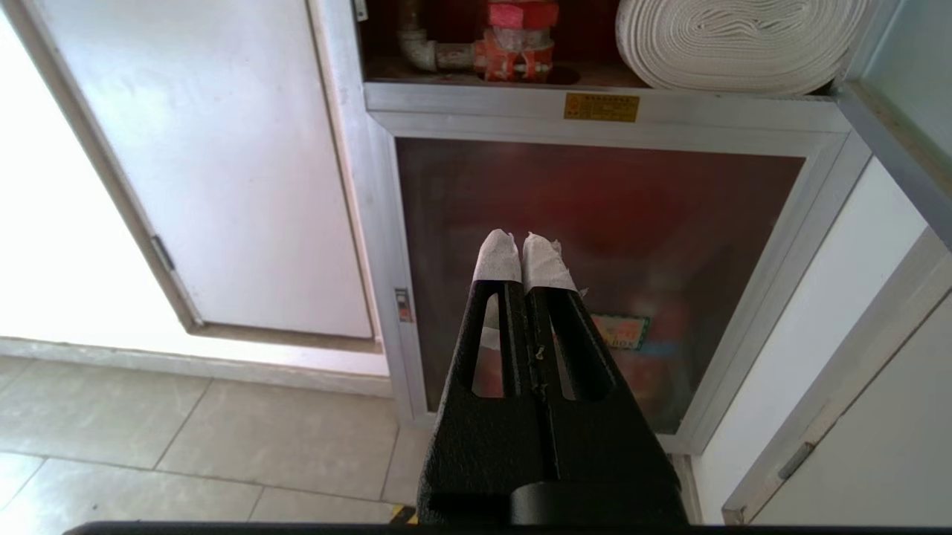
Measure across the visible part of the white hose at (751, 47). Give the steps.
Real size ≈ 26.5 cm
Opposite edges: (619, 47), (848, 47)
Size in the image = 848 - 619 = 229 px
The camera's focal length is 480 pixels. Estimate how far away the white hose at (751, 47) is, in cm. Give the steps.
Depth = focal length · real size / size in the image = 480 · 26.5 / 229 = 55.5 cm
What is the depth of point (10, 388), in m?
1.43
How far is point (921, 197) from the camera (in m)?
0.40
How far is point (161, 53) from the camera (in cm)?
88.2
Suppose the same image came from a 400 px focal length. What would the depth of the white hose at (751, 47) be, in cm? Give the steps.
Depth = focal length · real size / size in the image = 400 · 26.5 / 229 = 46.3 cm
